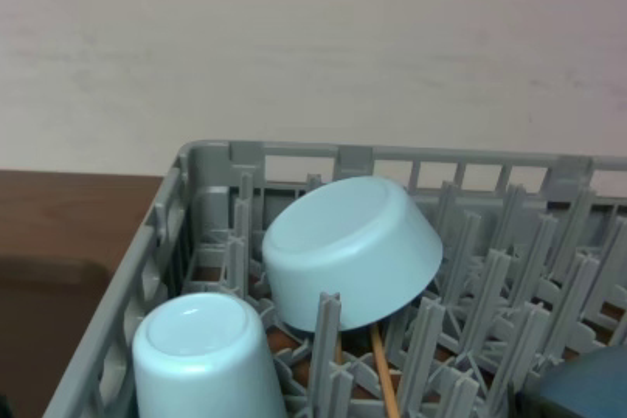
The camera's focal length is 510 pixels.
Which half of the frame is the worse place to drop a tool that must not touch the part of the grey rack at (593, 266), right or left?
A. left
B. right
Answer: B. right
If the camera had to face the white cup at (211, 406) squarely, which way would it rotate, left or right?
A. right
B. left
Answer: B. left
